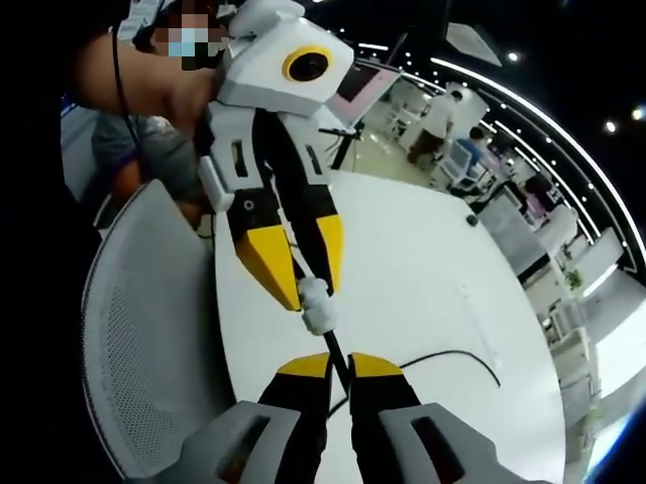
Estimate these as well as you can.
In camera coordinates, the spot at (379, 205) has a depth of 25 inches.
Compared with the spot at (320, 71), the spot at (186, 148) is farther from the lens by 16 inches.
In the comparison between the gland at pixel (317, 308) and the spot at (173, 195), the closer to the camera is the gland at pixel (317, 308).
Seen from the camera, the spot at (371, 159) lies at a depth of 110 inches.
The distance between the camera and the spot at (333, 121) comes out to 22 inches.
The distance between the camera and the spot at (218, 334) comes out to 11 inches.
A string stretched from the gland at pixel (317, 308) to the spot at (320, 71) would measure 6 inches.
